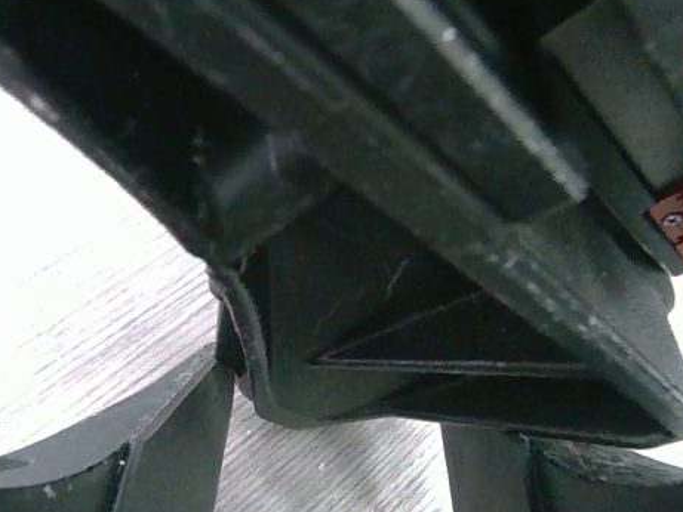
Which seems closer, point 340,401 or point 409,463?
point 340,401

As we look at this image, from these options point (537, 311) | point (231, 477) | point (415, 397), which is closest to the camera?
point (537, 311)

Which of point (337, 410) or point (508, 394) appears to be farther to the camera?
point (337, 410)

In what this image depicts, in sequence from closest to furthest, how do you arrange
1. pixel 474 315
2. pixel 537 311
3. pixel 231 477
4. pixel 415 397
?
pixel 537 311 → pixel 474 315 → pixel 415 397 → pixel 231 477

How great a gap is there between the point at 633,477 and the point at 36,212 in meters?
0.19

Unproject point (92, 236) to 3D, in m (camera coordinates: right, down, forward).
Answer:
(-0.083, -0.007, 0.193)

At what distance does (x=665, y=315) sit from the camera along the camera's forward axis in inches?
2.91

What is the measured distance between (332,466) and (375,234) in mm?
118

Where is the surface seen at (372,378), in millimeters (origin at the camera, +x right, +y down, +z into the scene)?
(5, 20, 96)

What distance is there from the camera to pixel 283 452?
0.540 feet

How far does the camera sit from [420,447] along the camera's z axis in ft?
0.56

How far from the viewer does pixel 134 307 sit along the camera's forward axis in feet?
0.60

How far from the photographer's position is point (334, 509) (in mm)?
158

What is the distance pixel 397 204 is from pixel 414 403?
0.07 metres

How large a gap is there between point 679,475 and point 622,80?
1.83 inches

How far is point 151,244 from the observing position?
0.638 feet

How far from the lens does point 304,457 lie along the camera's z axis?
0.539 feet

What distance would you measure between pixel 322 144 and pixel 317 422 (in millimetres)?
86

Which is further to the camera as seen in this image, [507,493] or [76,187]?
[76,187]

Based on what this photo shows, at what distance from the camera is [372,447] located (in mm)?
168

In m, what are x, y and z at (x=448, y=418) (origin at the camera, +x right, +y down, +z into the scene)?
(0.017, 0.026, 0.093)

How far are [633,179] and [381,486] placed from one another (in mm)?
126

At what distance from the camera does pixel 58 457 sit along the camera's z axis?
74 mm
